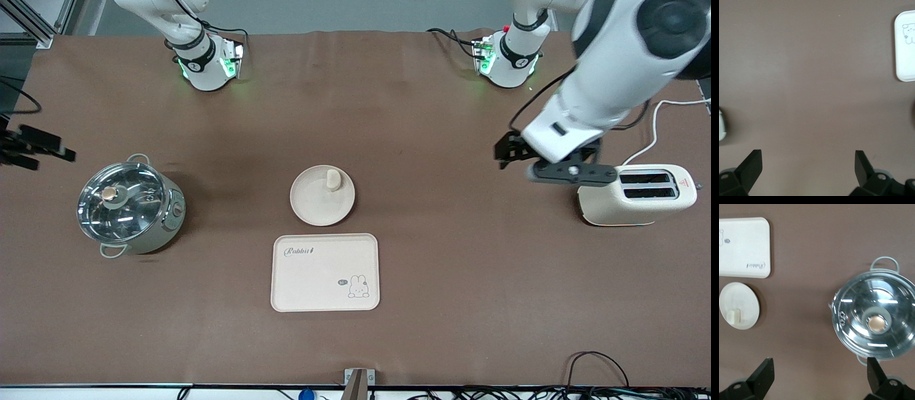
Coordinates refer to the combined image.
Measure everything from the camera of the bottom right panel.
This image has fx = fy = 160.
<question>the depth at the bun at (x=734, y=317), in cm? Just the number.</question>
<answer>70.7</answer>
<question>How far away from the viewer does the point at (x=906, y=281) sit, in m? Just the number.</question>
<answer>0.361</answer>
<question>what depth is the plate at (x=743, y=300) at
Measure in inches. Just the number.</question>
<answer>27.3</answer>
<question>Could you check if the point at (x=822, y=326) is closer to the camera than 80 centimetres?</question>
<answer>Yep.</answer>
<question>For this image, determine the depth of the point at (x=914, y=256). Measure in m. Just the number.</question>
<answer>0.459</answer>
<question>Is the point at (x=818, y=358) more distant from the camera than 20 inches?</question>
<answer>Yep.</answer>
